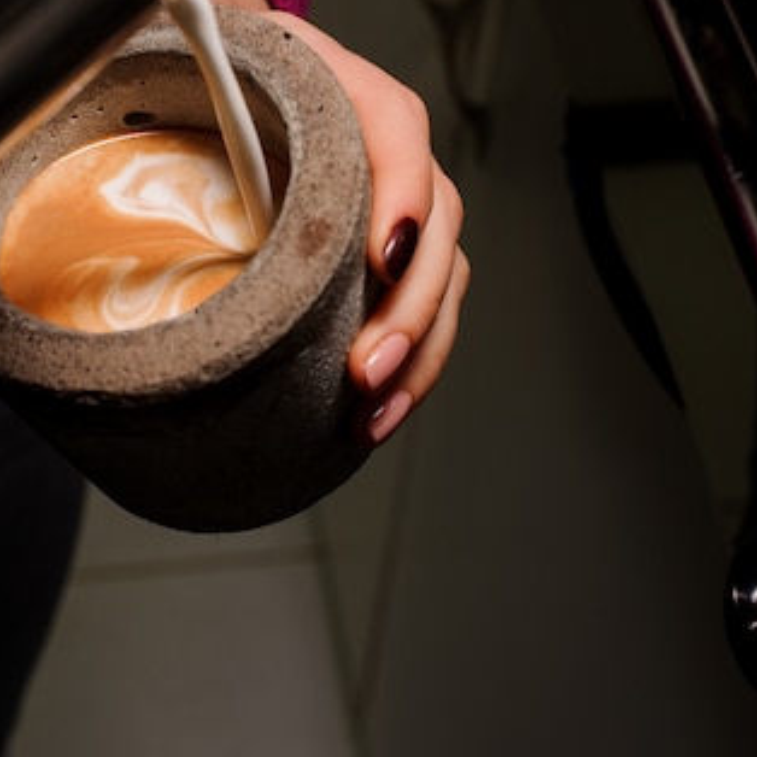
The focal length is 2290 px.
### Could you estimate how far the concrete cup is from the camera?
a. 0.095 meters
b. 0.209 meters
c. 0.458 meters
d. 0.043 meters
c.

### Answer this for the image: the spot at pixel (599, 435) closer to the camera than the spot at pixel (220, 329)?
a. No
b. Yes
a.

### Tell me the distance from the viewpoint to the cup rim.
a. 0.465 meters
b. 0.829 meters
a.

